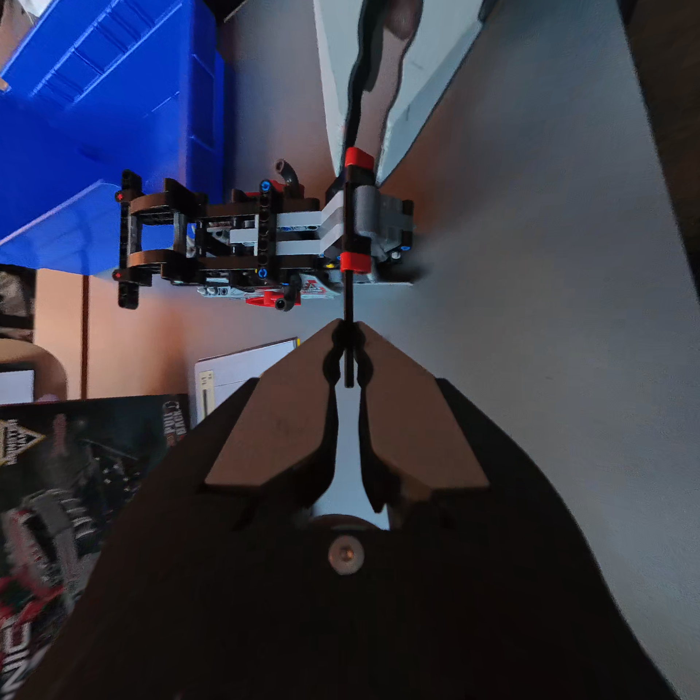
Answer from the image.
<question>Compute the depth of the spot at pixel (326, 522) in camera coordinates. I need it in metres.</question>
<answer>The distance between the lens and the spot at pixel (326, 522) is 0.217 m.</answer>
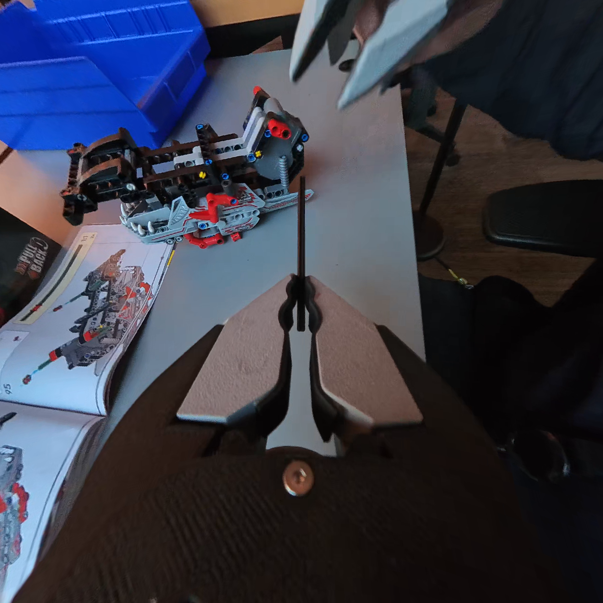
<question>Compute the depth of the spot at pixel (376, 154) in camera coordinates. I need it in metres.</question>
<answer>The distance between the lens and the spot at pixel (376, 154) is 0.276 m.</answer>
